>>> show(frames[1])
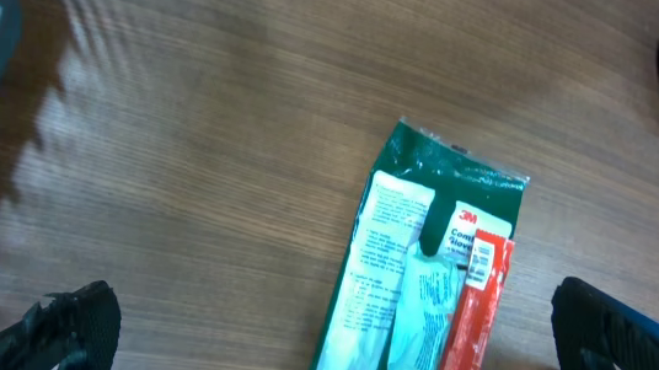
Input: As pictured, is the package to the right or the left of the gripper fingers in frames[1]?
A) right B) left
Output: A
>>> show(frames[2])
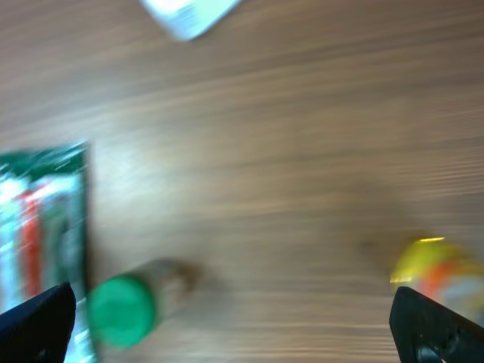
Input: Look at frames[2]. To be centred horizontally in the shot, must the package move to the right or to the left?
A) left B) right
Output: B
